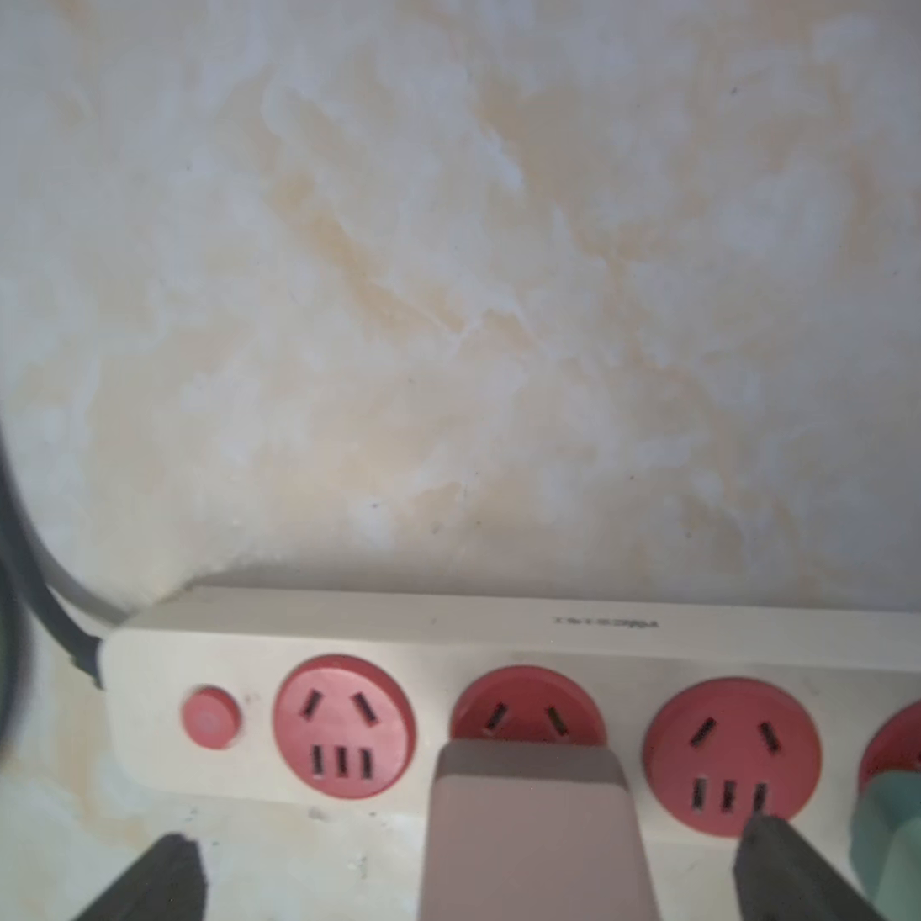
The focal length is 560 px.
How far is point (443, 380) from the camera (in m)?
0.151
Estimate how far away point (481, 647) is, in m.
0.137
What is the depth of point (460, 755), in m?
0.128
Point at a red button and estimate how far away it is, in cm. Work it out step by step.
Location: (209, 713)
Edge pixels: (189, 696), (233, 740)
Apparent size = sqrt((233 - 189)^2 + (740 - 696)^2) = 62 px
Actual size: about 1.6 cm
Distance = focal length * actual size / apparent size = 560 * 1.6 / 62 = 14.5 cm
